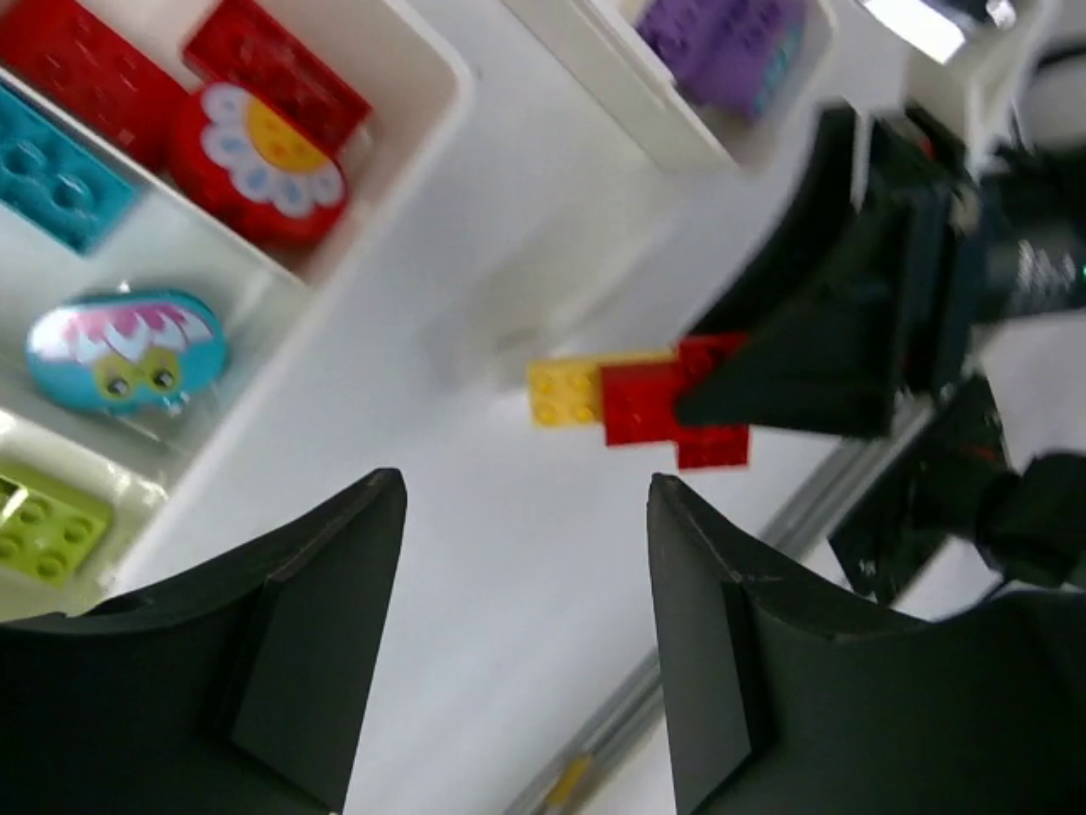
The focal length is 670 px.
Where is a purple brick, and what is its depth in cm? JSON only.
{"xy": [722, 34], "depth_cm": 31.3}
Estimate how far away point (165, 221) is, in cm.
26.5
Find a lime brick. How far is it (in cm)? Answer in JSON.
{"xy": [43, 518], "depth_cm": 25.0}
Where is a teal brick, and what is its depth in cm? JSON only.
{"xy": [51, 170], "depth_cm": 22.9}
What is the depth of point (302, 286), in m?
0.24
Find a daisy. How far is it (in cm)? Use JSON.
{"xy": [274, 153], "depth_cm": 24.1}
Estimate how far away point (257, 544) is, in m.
0.10
